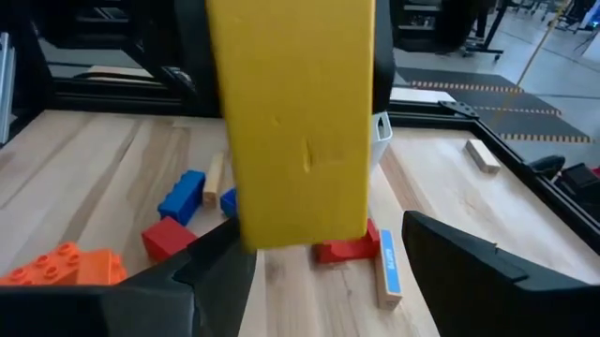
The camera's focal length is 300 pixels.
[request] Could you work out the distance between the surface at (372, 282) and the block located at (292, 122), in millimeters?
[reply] 270 mm.
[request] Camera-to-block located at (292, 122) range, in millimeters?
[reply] 62 mm.
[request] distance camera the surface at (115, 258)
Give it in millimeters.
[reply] 213 mm.
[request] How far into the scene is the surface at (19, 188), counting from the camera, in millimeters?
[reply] 326 mm.
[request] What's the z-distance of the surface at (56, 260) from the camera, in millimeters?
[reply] 248 mm.
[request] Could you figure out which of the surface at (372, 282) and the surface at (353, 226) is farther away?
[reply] The surface at (372, 282).
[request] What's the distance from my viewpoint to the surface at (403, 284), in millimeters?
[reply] 298 mm.
